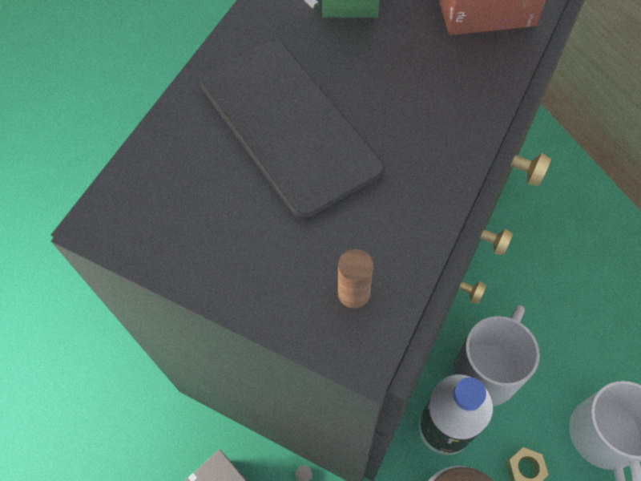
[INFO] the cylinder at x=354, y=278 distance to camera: 15 in
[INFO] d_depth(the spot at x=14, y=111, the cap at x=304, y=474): 11 in
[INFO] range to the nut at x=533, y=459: 29 in
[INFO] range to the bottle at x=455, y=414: 25 in
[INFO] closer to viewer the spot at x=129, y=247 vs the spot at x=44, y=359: The spot at x=129, y=247
